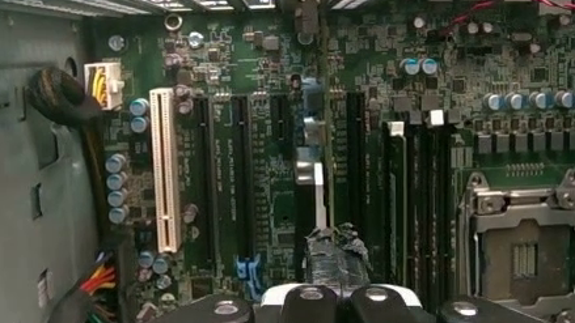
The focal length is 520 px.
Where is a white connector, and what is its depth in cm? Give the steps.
Location: (105, 84)
Opposite edges: (104, 62), (104, 109)
Apparent size = 109 - 62 = 47 px
Physical size ~ 2.3 cm
Depth = focal length * physical size / apparent size = 520 * 2.3 / 47 = 25.4 cm
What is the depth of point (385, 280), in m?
0.286
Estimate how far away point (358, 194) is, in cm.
28.3
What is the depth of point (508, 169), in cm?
28.8
